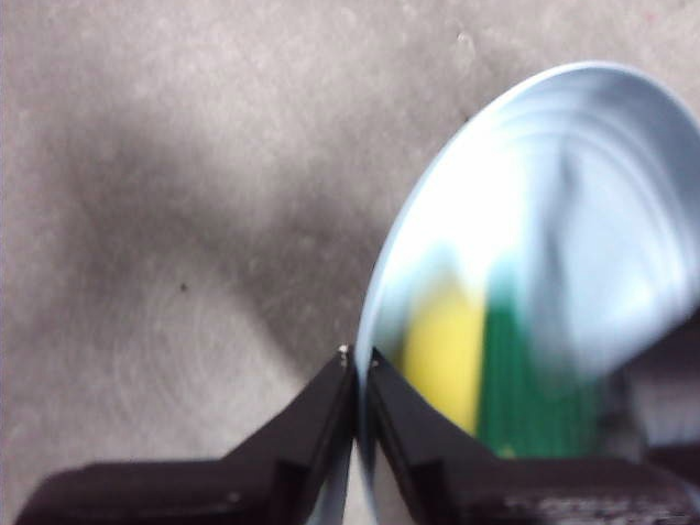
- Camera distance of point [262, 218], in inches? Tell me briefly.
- From where the picture was taken, point [262, 218] is about 10.3 in away.
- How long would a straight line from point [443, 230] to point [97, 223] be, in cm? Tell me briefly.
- The Euclidean distance from point [443, 230] to point [97, 223] measures 17.6 cm.
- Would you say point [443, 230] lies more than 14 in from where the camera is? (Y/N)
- N.
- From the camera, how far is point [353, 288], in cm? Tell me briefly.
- Along the camera's viewing axis, point [353, 288] is 26.6 cm out.
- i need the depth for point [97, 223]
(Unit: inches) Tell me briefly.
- Point [97, 223] appears at a camera distance of 9.6 in.
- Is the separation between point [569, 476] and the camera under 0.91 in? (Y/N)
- N.
